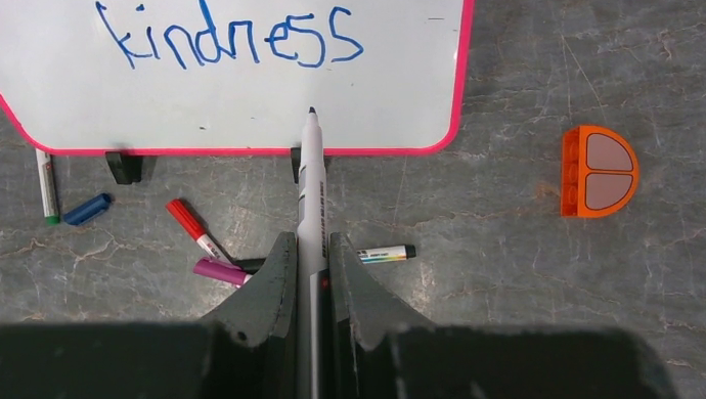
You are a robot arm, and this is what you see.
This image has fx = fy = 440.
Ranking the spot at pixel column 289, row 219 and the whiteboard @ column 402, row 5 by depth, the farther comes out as the spot at pixel column 289, row 219.
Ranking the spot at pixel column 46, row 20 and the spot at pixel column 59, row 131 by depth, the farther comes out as the spot at pixel column 59, row 131.
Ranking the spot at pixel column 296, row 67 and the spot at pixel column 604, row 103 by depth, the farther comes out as the spot at pixel column 604, row 103.
